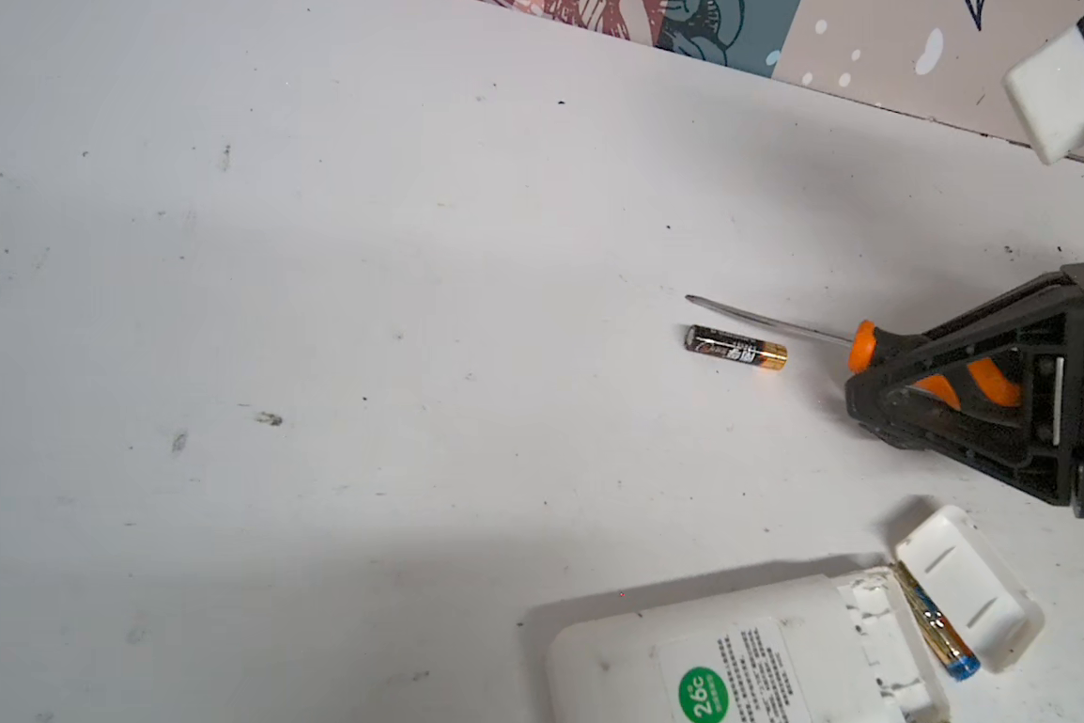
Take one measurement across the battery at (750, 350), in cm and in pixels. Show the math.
True size ≈ 4.6 cm
Edges: (685, 336), (787, 359)
Size in the image = sqrt((787 - 685)^2 + (359 - 336)^2) = 105 px
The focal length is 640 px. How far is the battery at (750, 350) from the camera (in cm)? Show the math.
Distance from the camera = focal length * true size / size in the image = 640 * 4.6 / 105 = 28.0 cm
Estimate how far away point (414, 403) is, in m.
0.214
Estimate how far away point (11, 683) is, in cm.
14.6
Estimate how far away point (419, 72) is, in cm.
30.0
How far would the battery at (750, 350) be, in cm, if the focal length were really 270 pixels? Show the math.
Distance from the camera = focal length * true size / size in the image = 270 * 4.6 / 105 = 11.8 cm
